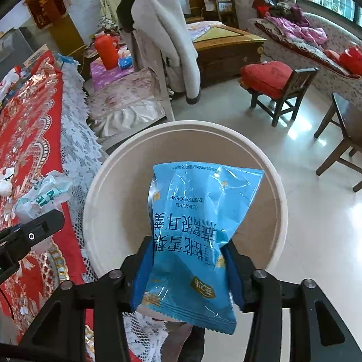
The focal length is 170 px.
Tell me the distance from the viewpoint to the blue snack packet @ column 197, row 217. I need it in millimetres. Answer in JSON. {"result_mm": 103}
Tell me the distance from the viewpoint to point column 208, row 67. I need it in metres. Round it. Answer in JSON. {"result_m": 1.18}
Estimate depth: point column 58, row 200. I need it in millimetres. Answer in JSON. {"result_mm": 124}
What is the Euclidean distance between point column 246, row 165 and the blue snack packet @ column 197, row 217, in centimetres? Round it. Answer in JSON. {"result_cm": 16}
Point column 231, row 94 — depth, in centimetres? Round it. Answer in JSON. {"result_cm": 127}
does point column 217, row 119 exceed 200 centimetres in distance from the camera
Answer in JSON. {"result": false}
